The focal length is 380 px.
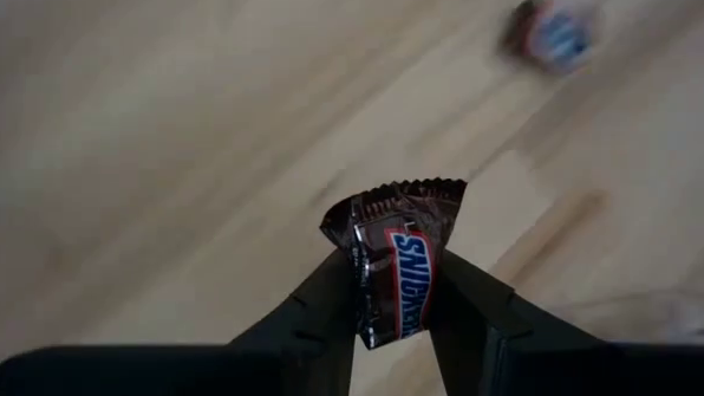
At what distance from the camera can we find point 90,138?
0.574 feet

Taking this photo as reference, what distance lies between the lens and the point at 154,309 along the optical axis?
6.98 inches

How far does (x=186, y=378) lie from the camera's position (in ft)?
0.12

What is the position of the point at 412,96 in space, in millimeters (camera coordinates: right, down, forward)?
(33, -55, 206)

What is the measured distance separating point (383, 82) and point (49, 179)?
0.546 ft

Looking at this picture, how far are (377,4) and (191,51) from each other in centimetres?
9.9

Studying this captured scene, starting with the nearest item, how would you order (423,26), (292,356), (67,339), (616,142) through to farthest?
(292,356) < (67,339) < (423,26) < (616,142)

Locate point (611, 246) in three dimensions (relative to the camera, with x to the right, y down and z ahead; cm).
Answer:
(15.3, 2.9, 22.5)

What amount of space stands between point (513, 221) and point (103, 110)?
0.22 metres

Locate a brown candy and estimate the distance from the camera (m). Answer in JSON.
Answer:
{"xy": [396, 264], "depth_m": 0.084}

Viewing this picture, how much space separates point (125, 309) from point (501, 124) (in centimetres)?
21.4

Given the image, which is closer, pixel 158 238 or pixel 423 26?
pixel 158 238

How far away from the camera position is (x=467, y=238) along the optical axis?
208 mm

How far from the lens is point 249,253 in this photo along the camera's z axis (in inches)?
7.34

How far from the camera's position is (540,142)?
8.63 inches

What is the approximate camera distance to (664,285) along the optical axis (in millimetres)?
231

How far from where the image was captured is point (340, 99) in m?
0.20

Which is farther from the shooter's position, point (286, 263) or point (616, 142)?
point (616, 142)
